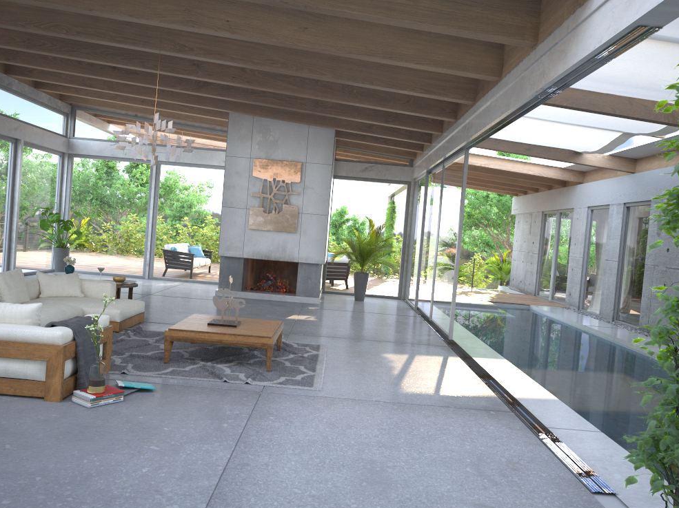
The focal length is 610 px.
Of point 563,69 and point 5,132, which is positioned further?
point 5,132

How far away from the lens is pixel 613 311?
41.8 ft

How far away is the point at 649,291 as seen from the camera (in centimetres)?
1133

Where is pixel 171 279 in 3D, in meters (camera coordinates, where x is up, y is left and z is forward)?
(-0.58, 3.79, 13.84)

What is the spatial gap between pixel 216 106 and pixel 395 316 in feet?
16.2

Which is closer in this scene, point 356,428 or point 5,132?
point 356,428

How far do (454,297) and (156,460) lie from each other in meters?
5.84

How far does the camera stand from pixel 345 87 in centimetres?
867

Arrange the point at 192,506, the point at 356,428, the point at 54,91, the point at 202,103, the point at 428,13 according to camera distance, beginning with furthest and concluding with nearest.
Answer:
the point at 54,91 > the point at 202,103 > the point at 428,13 > the point at 356,428 > the point at 192,506

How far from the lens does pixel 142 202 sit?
13.8 meters

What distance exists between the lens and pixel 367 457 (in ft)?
12.7

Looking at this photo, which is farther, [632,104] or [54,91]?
[54,91]

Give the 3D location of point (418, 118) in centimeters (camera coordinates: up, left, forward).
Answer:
(219, -128, 984)

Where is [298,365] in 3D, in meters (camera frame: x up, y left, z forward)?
(-1.15, 0.42, 6.26)

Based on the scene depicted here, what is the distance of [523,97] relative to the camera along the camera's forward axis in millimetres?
5524

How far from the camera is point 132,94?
36.1 ft

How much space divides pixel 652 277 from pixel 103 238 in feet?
37.5

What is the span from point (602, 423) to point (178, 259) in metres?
10.5

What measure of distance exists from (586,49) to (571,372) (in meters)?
4.53

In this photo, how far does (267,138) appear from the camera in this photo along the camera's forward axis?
38.2 feet

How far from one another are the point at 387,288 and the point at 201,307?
5.14 m

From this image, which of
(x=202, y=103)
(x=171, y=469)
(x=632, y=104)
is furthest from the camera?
(x=202, y=103)

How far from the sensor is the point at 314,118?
36.1 feet
